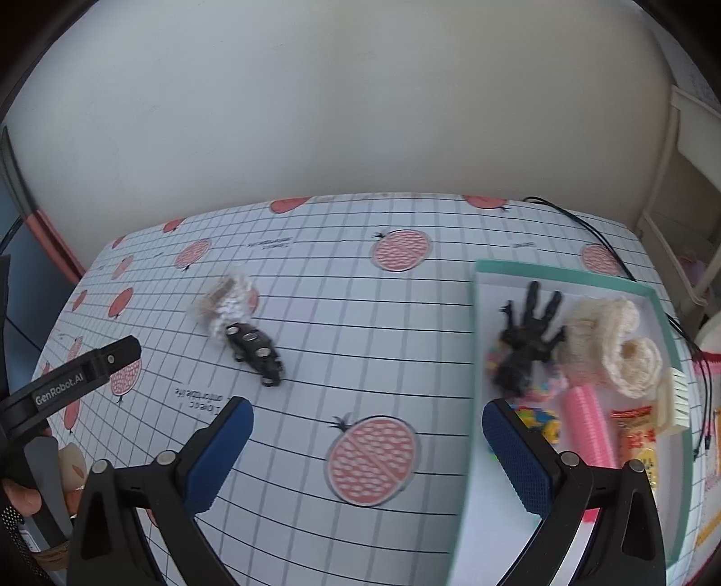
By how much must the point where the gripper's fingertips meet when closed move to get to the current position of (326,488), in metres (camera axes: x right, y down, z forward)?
(-0.029, 0.084, 0.040)

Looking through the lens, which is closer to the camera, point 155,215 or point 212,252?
point 212,252

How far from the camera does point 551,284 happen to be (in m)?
0.223

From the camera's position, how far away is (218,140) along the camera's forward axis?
0.389 meters

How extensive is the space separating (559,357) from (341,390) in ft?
0.570

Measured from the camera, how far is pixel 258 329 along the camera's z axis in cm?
23.6

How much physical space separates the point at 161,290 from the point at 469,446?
43.2cm

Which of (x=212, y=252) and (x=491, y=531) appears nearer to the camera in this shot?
(x=491, y=531)

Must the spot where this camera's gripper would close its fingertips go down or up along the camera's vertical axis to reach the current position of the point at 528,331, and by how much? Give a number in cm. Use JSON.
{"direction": "up", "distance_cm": 2.7}

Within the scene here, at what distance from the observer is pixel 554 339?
0.174 meters

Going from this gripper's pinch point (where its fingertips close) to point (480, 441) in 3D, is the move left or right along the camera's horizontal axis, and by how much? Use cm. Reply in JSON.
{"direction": "right", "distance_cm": 7.9}

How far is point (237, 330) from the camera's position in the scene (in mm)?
222

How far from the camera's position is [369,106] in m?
0.323

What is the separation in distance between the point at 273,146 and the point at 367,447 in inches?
18.71

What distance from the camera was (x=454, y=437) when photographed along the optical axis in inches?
7.01

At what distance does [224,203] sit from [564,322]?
0.628 metres

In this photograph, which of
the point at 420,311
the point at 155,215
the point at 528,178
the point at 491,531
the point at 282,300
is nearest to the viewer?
the point at 491,531

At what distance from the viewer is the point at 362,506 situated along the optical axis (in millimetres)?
159

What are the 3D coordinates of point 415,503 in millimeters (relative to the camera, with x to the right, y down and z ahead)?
(34, 124, 155)

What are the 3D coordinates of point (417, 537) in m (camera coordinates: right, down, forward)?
(0.034, 0.146, 0.140)

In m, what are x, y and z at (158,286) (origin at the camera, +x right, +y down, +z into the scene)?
(-0.323, -0.050, 0.342)

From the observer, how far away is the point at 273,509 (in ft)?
0.530

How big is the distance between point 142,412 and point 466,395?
327 millimetres

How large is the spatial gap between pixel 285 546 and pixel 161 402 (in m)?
0.192

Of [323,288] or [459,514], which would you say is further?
[323,288]

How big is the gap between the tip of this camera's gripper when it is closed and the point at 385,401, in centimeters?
7.9

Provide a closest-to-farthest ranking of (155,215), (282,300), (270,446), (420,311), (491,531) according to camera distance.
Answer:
1. (491,531)
2. (270,446)
3. (420,311)
4. (282,300)
5. (155,215)
